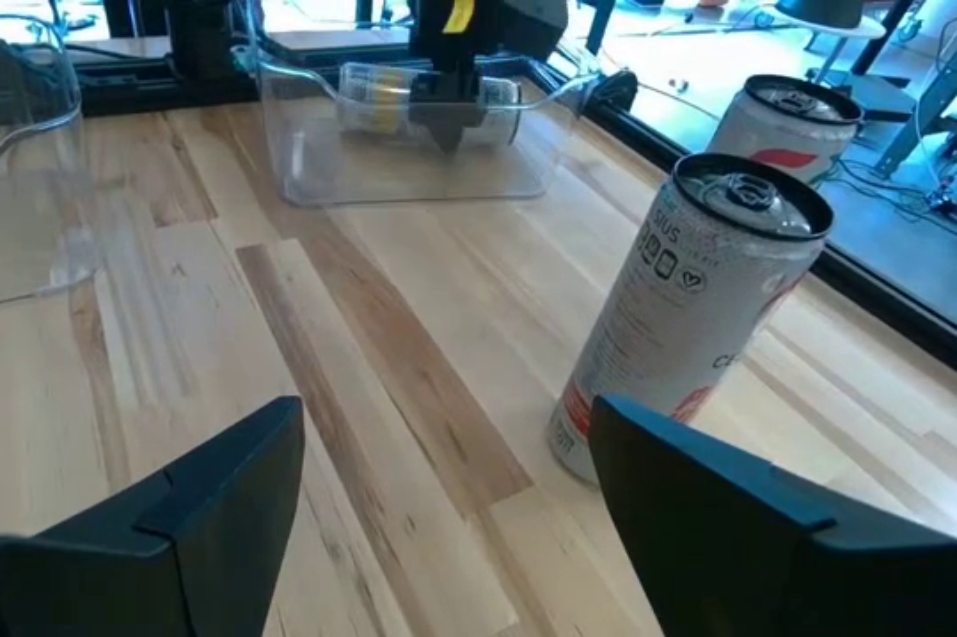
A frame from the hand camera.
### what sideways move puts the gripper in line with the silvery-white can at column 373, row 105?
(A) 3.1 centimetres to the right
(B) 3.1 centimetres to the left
(B) 3.1 centimetres to the left

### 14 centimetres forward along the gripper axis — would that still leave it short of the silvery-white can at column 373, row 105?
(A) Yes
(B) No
(A) Yes

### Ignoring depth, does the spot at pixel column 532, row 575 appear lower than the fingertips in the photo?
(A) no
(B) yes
(B) yes

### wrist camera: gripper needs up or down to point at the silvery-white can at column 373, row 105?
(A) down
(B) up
(B) up

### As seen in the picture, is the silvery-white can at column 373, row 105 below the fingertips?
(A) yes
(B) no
(B) no

